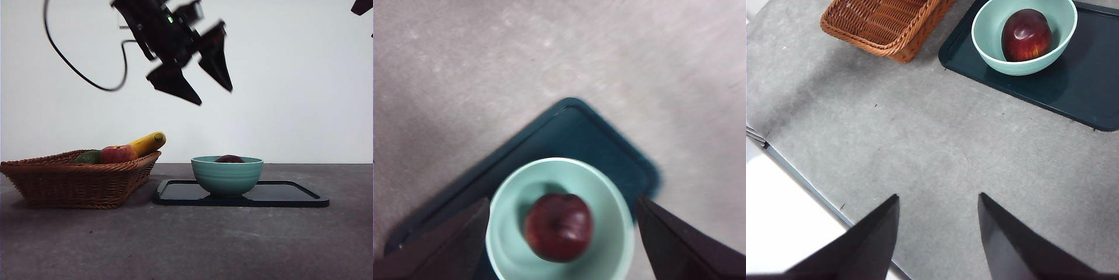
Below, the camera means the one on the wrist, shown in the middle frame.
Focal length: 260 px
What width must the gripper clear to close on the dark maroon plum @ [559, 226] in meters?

0.063 m

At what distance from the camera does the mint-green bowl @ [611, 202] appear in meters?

0.253 m

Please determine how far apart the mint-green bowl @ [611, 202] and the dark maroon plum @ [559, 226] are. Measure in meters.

0.057 m

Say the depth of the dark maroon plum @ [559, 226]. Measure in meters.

0.227 m

